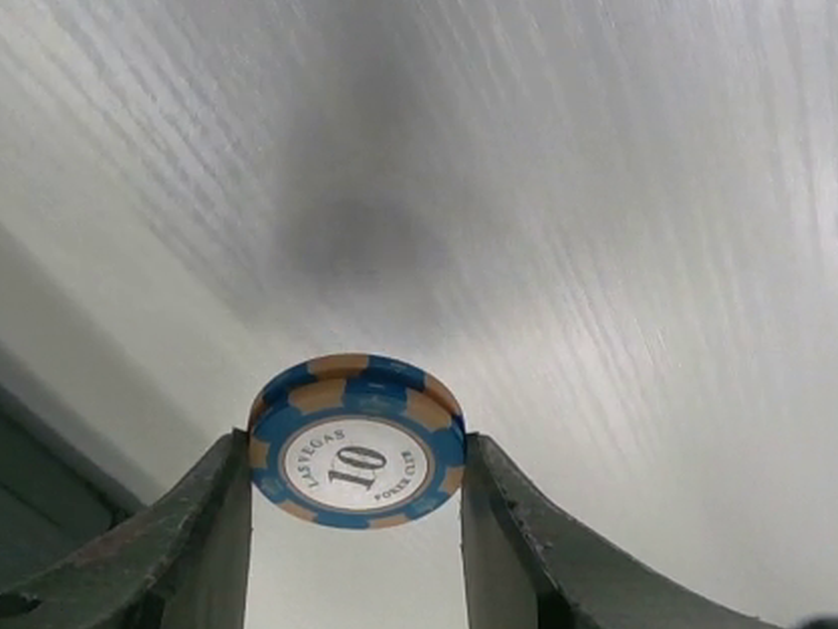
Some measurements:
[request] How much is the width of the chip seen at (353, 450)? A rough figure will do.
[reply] 4 cm
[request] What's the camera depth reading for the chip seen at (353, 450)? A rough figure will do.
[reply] 13 cm
